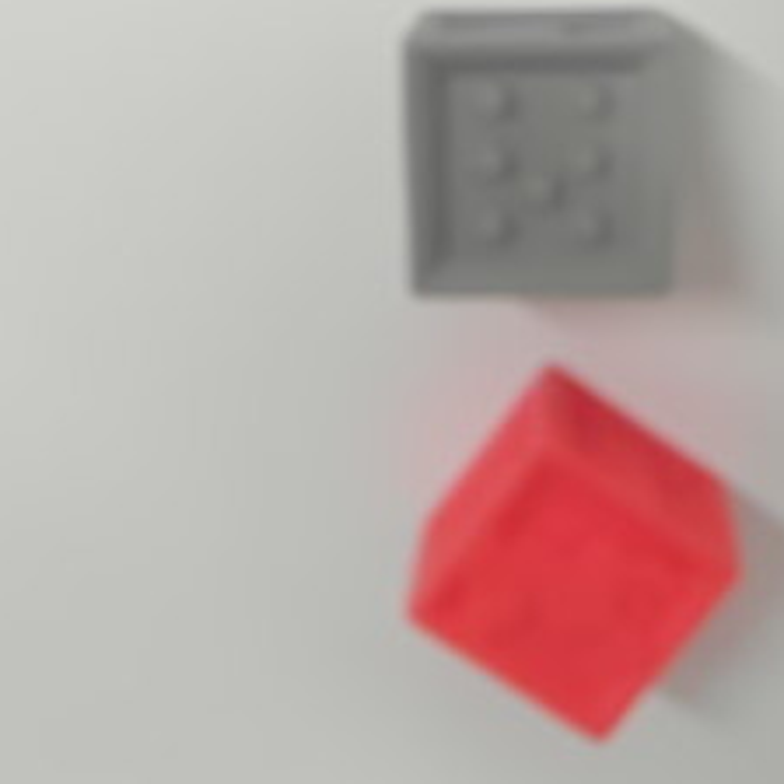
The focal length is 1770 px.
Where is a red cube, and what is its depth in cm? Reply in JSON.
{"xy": [579, 558], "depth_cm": 38.5}
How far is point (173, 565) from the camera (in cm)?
44.1
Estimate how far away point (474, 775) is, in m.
0.46
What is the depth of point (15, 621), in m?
0.45
